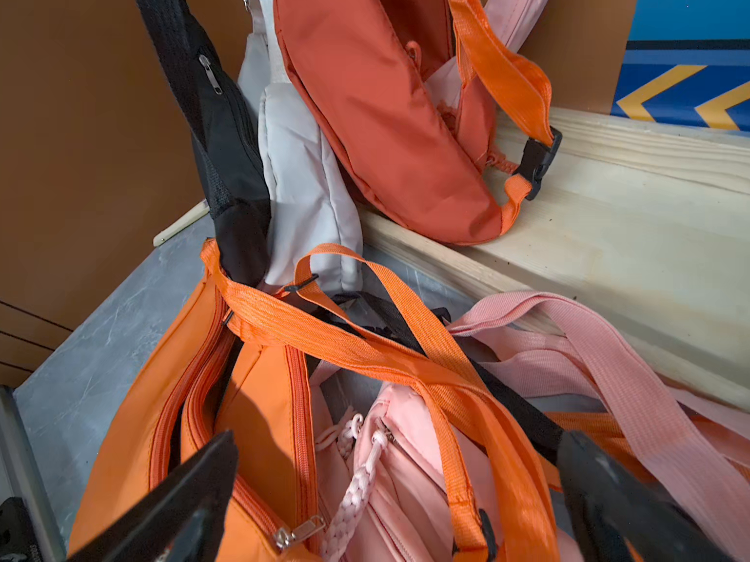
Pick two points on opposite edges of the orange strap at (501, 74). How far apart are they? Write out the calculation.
Actual span ≈ 14.0 cm
Edge pixels: (450, 8), (552, 140)
Span in the image = √((552 − 450)² + (140 − 8)²) = 167 px
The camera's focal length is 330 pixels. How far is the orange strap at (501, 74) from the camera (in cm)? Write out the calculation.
Depth = focal length × actual span ÷ span in the image = 330 × 14.0 ÷ 167 = 27.7 cm
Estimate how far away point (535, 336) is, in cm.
30.3
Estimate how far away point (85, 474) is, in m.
0.376
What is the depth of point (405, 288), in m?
0.272
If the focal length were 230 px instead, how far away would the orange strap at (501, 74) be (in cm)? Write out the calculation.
Depth = focal length × actual span ÷ span in the image = 230 × 14.0 ÷ 167 = 19.3 cm
